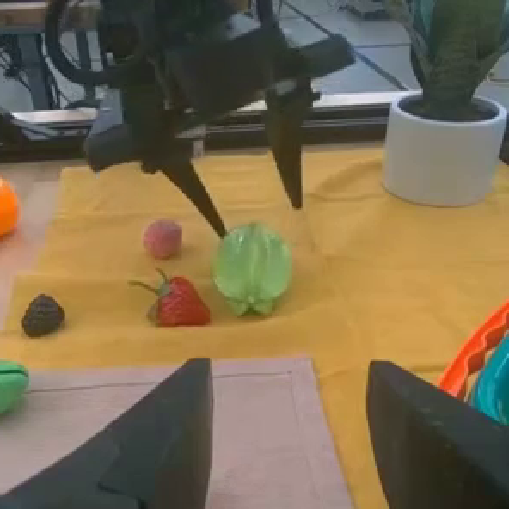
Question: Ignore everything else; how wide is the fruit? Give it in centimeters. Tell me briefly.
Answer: That'd be about 5 cm.

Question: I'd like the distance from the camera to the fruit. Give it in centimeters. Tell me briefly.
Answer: Roughly 37 cm.

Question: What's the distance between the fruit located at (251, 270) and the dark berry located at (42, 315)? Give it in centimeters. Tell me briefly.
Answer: approx 14 cm

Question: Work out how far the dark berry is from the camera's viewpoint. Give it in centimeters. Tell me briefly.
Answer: About 35 cm.

